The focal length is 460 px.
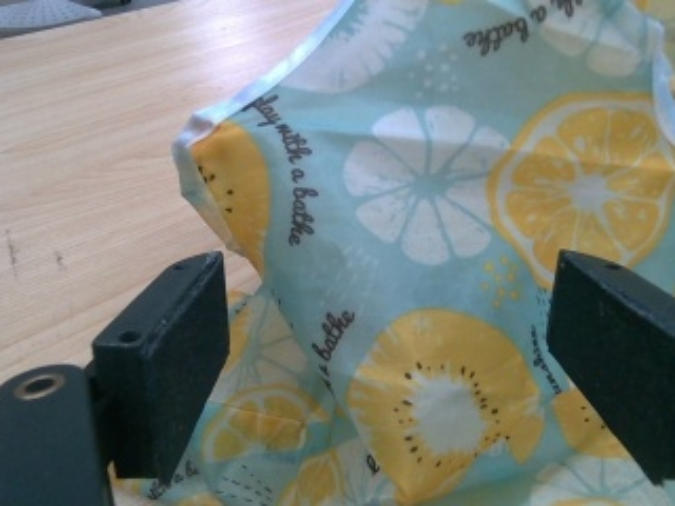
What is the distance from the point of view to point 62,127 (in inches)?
12.54

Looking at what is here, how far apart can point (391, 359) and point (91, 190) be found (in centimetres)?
23.3

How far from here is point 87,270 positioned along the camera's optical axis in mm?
236

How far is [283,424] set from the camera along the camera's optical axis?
0.536ft

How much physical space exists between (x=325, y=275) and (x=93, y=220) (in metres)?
0.193

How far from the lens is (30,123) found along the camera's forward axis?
0.322 metres

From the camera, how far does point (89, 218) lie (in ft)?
0.858

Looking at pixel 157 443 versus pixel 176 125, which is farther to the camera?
pixel 176 125

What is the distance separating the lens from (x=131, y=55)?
39.0cm

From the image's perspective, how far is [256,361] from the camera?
6.44 inches

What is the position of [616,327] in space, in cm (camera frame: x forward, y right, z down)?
(7.8, 4.8, 1.3)

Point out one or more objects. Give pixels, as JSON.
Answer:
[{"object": "lemon-print cloth", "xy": [441, 262]}]

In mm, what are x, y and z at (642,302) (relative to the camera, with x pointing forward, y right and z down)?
(75, 51, 8)

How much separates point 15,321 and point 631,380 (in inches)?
9.67

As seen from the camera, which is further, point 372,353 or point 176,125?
point 176,125

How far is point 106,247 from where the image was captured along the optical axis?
247 millimetres

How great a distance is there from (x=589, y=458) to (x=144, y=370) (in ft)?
0.526

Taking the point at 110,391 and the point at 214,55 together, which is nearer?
the point at 110,391
